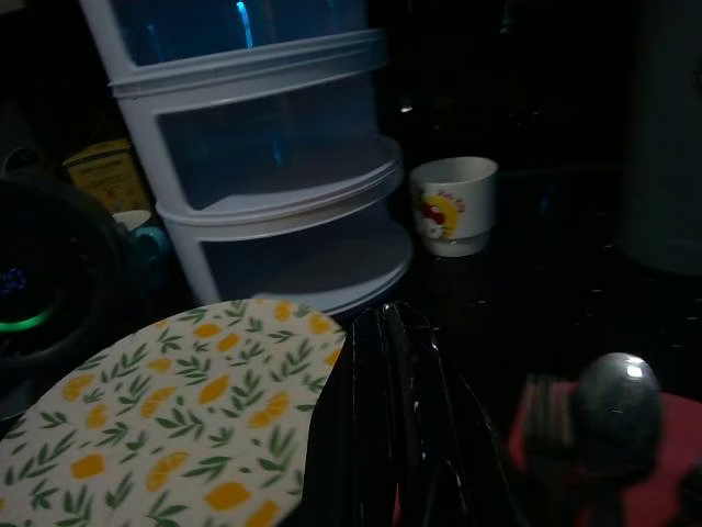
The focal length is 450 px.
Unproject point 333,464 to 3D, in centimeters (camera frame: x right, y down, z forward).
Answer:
(-0.3, 2.9, 6.4)

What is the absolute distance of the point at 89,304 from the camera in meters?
0.337

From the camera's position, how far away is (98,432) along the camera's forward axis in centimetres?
23.6

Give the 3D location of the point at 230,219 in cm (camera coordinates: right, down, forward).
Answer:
(-9.4, -3.2, 34.2)

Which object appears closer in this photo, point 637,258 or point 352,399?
point 352,399

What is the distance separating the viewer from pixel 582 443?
223 mm

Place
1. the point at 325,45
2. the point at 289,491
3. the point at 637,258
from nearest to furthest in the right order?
the point at 289,491 < the point at 325,45 < the point at 637,258

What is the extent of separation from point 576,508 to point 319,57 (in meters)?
0.301

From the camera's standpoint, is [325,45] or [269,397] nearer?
[269,397]

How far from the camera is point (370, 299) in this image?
39.3cm

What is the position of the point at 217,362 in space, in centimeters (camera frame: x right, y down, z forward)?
(-8.2, 6.1, 26.8)

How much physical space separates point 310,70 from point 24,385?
1.073ft

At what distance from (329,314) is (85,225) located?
198 mm

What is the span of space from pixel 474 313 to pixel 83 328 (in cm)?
30.6

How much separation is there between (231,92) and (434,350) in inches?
10.68

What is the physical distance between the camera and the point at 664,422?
22.7 cm

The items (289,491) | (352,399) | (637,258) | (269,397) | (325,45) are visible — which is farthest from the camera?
(637,258)

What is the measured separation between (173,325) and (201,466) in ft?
0.431

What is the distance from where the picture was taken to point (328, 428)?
0.070 m

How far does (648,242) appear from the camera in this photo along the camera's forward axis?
0.373m

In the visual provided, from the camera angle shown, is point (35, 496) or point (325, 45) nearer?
point (35, 496)

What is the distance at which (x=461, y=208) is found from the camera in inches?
16.61

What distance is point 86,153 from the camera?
0.528 m
